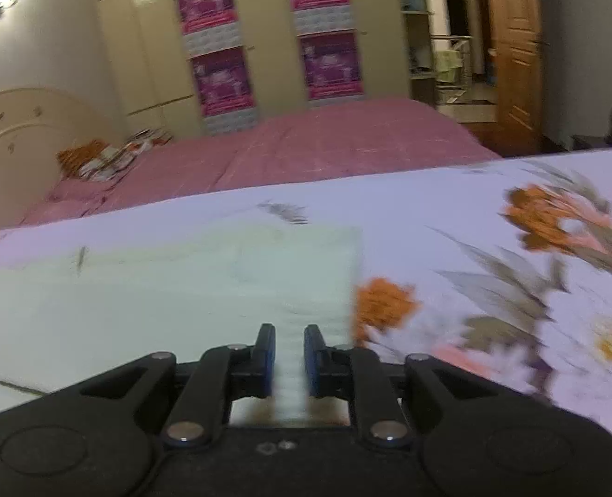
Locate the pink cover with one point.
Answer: <321, 144>
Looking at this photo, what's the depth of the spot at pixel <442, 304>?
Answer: Along the camera's viewing axis, the spot at pixel <442, 304> is 0.20 metres out.
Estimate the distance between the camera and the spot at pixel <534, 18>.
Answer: The estimated depth of the spot at pixel <534, 18> from the camera is 1.65 metres.
